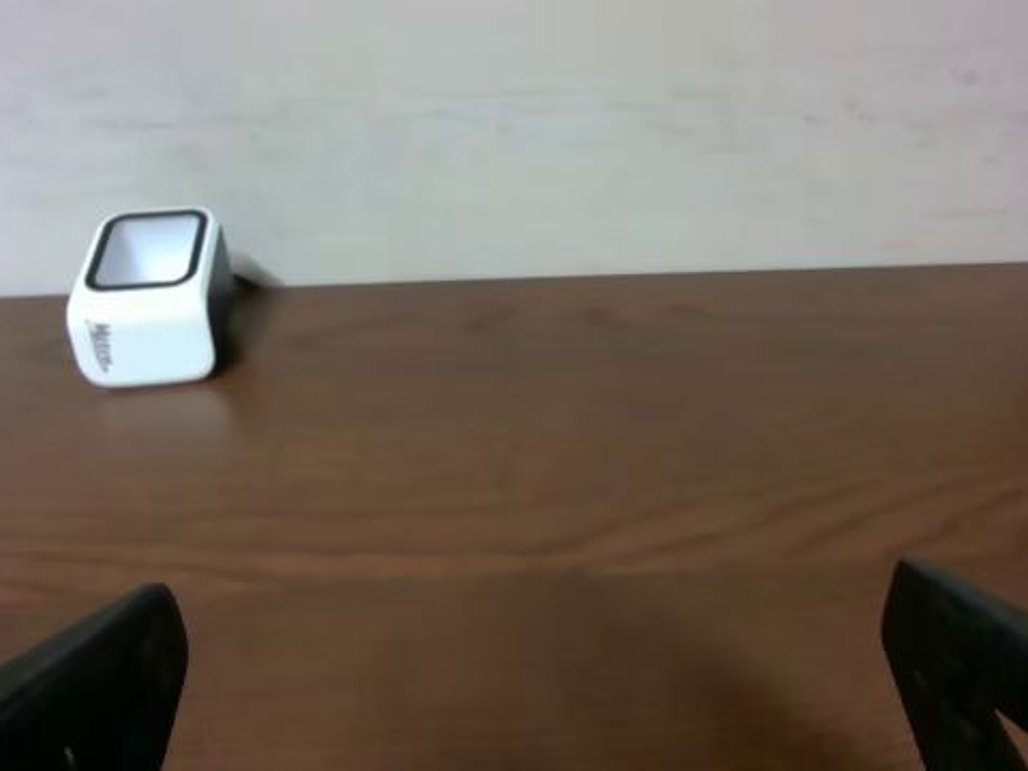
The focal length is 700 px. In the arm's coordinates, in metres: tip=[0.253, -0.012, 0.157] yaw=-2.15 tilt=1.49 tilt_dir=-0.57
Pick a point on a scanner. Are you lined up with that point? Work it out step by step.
Scanner: pixel (150, 300)
Where the gripper would land if it went straight down: below the image
Error right in the image ~ -0.242 m
Error up in the image ~ 0.346 m
Image right, in the arm's axes = (cos(yaw), sin(yaw)) = (cos(-2.15), sin(-2.15)) = (-0.547, -0.837)
Image up, in the arm's axes = (-sin(yaw), cos(yaw)) = (0.837, -0.547)
Move = error right * image right + error up * image up = -0.242 * (-0.547, -0.837) + 0.346 * (0.837, -0.547) = (0.422, 0.013) m
Goal = tip + move = (0.253, -0.012) + (0.422, 0.013) = (0.675, 0.001) m
Distance to move = sqrt(0.422**2 + 0.013**2) = 0.422 m
Lined up (within 0.02 m)? 0.422 >= 0.02, so no
